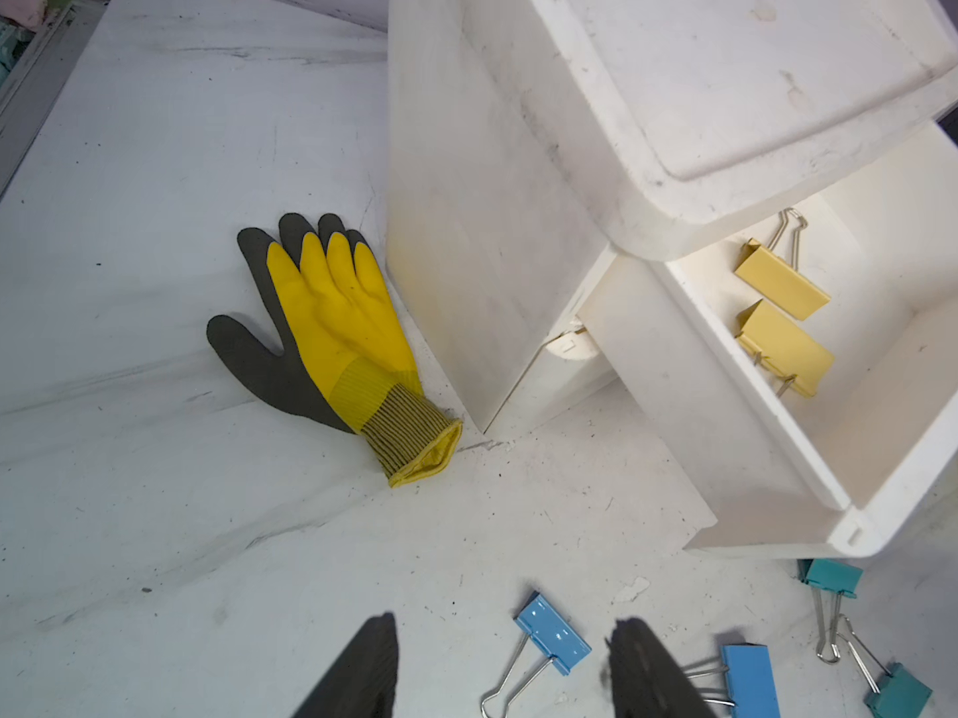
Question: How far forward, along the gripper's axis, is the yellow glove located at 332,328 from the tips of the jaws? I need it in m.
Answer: Roughly 0.262 m.

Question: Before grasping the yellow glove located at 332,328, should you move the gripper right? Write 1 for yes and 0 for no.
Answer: 0

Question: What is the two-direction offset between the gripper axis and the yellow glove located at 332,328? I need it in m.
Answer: 0.137 m to the left, 0.027 m down.

